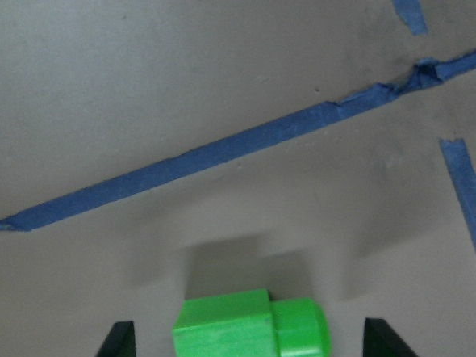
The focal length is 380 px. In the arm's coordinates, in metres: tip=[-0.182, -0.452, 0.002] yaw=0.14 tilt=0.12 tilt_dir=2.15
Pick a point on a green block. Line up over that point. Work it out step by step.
Green block: pixel (240, 339)
Spot straight below the gripper: (247, 329)
Offset right in the picture ≈ -0.002 m
Offset up in the picture ≈ 0.004 m
Picture right, in the arm's axes = (cos(yaw), sin(yaw)) = (cos(0.14), sin(0.14)) = (0.990, 0.140)
Picture up, in the arm's axes = (-sin(yaw), cos(yaw)) = (-0.140, 0.990)
Move = offset right × picture right + offset up × picture up = -0.002 × (0.990, 0.140) + 0.004 × (-0.140, 0.990) = (-0.003, 0.004) m
Goal = tip + move = (-0.182, -0.452) + (-0.003, 0.004) = (-0.185, -0.448) m
Length of the move = √((-0.003)² + 0.004²) = 0.005 m
Already lined up (within 0.02 m)? 0.005 < 0.02, so yes
